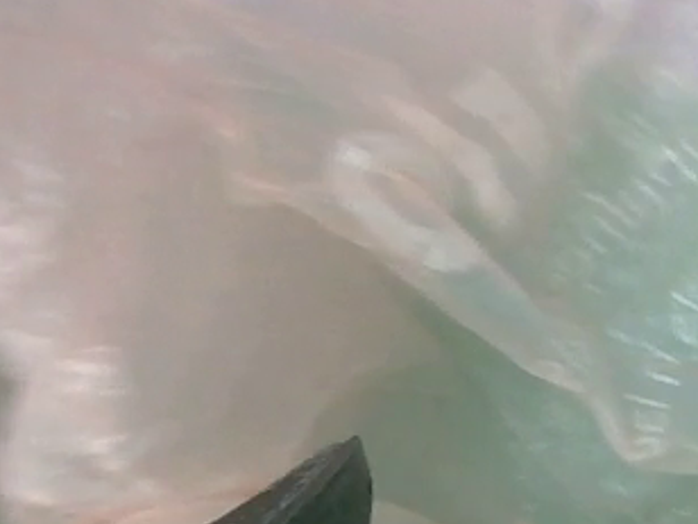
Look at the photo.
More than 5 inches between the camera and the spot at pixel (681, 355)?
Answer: Yes.
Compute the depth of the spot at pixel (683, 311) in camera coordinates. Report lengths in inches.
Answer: 9.3 inches.
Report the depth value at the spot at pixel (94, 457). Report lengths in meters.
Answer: 0.188 meters.
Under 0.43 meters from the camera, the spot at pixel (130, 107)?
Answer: Yes.
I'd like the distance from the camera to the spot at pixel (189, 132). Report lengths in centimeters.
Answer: 20.0 centimeters.
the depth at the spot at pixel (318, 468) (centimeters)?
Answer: 13.2 centimeters.
